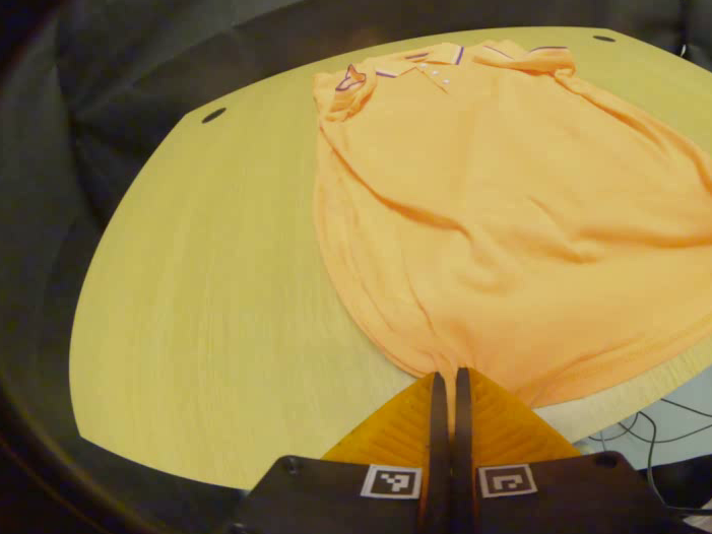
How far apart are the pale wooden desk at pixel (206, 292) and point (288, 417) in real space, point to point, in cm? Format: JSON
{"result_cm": 13.7}
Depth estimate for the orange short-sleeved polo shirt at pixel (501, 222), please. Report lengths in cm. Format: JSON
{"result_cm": 19.1}
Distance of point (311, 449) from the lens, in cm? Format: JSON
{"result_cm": 15.5}
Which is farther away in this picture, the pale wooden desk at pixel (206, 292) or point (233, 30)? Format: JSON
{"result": "point (233, 30)"}
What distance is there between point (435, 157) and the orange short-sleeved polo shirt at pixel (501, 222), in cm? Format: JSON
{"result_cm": 10.6}
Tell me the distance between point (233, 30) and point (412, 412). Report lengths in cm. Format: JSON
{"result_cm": 87.8}
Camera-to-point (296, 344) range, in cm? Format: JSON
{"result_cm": 19.8}
